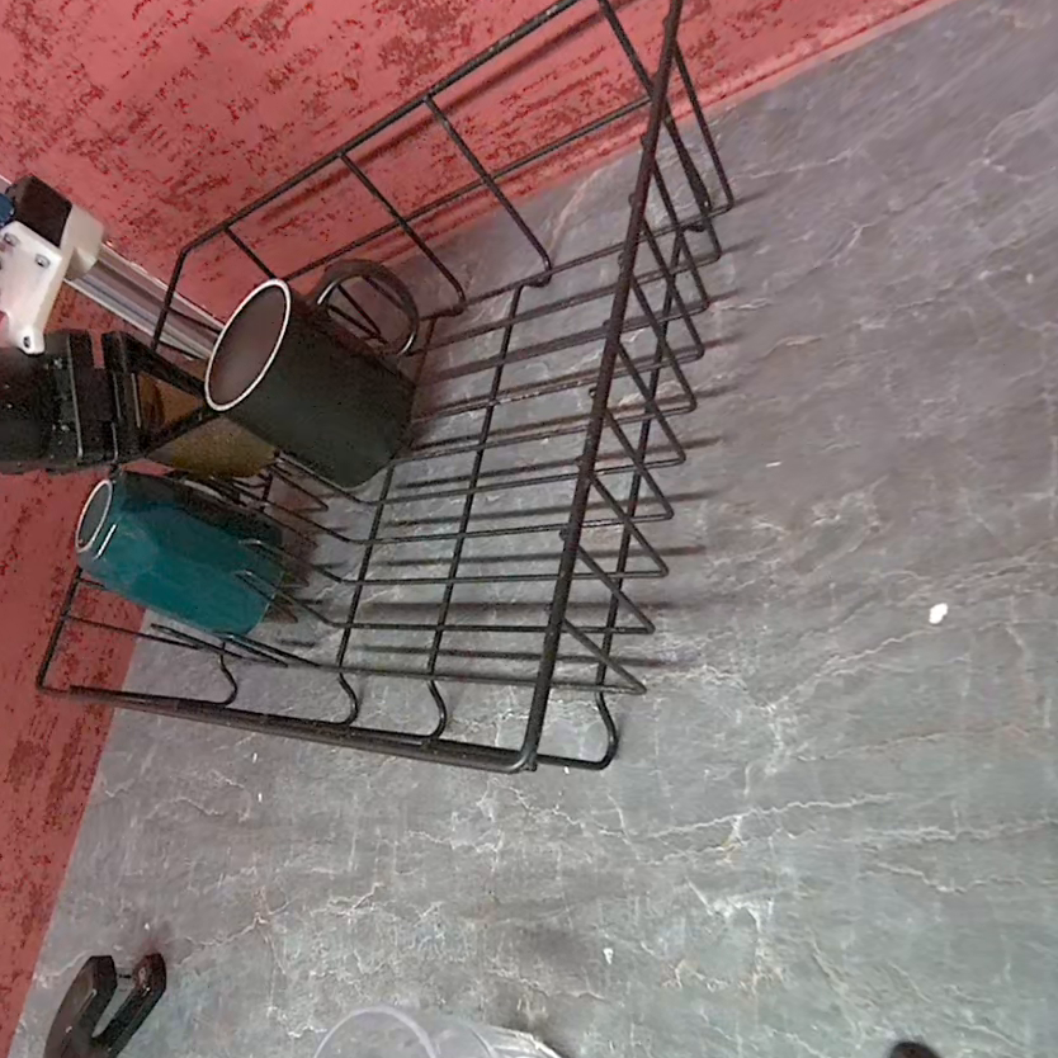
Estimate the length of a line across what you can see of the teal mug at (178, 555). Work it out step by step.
Physical size ≈ 7.9 cm
Edges: (155, 610), (206, 491)
Apparent size = √((206 − 155)² + (610 − 491)²) = 129 px
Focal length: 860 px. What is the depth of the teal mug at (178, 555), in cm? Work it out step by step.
Depth = focal length × physical size ÷ apparent size = 860 × 7.9 ÷ 129 = 52.7 cm
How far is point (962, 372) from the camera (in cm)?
33.8
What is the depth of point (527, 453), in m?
0.496
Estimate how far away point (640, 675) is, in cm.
39.7
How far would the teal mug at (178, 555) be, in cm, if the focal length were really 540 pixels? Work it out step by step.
Depth = focal length × physical size ÷ apparent size = 540 × 7.9 ÷ 129 = 33.1 cm
